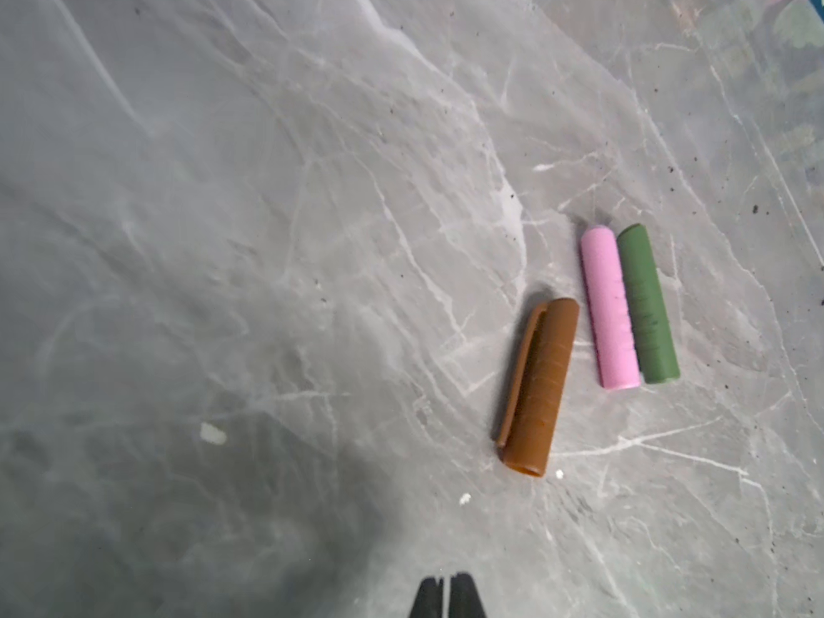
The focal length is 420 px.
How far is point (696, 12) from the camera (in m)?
0.25
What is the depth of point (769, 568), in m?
0.21
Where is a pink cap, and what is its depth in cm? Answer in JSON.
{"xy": [601, 256], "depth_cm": 15.8}
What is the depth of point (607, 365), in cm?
15.8
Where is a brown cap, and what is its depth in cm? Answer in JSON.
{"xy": [543, 360], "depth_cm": 13.7}
